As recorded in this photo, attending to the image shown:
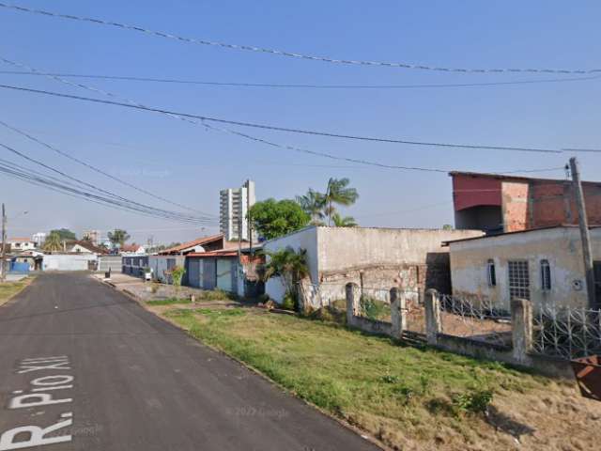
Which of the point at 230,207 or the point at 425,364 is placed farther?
the point at 230,207

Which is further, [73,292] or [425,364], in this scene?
[73,292]

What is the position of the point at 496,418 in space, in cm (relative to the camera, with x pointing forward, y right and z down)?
(719, 324, 319)

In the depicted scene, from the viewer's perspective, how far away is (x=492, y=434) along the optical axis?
21.7ft

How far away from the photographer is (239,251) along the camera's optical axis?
28734 millimetres

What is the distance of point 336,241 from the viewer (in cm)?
2075

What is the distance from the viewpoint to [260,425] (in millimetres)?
6953

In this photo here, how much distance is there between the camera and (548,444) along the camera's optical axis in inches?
252

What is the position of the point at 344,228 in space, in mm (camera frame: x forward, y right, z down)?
(21094, 2117, 159)

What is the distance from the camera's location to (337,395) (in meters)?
8.15

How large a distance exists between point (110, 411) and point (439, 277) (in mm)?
19153

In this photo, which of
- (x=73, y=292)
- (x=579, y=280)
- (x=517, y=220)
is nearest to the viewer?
(x=579, y=280)

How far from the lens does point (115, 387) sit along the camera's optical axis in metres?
8.87

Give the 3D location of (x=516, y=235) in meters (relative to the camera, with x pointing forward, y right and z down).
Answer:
(17.50, 8.67, 0.40)

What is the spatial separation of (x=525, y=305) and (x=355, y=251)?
11.3m

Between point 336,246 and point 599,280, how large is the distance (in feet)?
34.0

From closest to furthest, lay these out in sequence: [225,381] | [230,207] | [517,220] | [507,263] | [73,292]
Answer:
[225,381], [507,263], [517,220], [73,292], [230,207]

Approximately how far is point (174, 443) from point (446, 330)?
11.2 m

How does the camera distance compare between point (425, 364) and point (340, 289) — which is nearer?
point (425, 364)

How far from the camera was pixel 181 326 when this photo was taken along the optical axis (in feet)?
56.1

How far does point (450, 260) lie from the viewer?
21891 mm

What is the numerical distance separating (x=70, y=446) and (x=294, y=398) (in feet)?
12.5

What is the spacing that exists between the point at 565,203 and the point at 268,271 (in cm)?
1796
